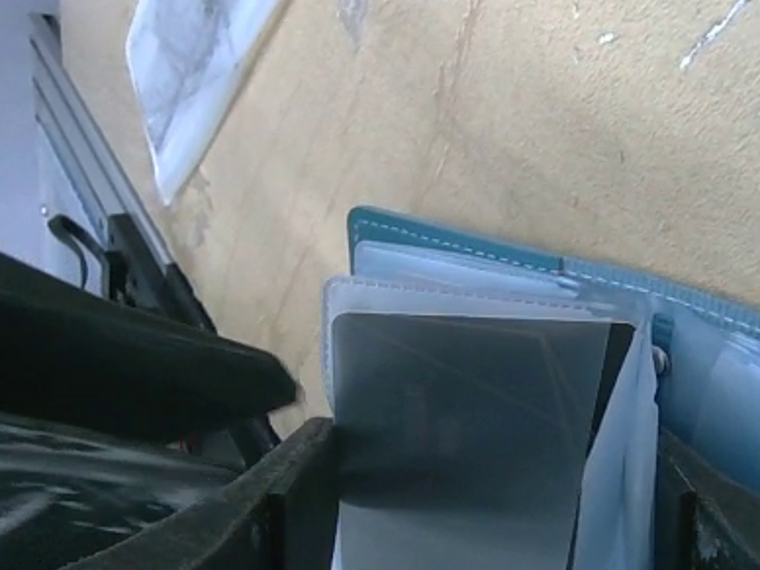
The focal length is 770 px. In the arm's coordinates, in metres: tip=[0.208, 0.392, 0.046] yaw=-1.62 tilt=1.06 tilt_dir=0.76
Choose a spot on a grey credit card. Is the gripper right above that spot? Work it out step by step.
Grey credit card: at (457, 437)
Where the gripper would land: (483, 430)
Error right in the image ≈ 0.006 m, ignoring height (the point only appears left of the landing spot because of the viewpoint)
Error up in the image ≈ 0.003 m
Image right, in the arm's axes = (cos(yaw), sin(yaw)) = (cos(-1.62), sin(-1.62)) = (-0.049, -0.999)
Image up, in the arm's axes = (-sin(yaw), cos(yaw)) = (0.999, -0.049)
Move = error right × image right + error up × image up = 0.006 × (-0.049, -0.999) + 0.003 × (0.999, -0.049) = (0.003, -0.006) m
New position = tip + move = (0.208, 0.392) + (0.003, -0.006) = (0.211, 0.386) m
Length of the move = √(0.003² + (-0.006)²) = 0.007 m
Lined up (within 0.02 m)? 0.007 < 0.02, so yes
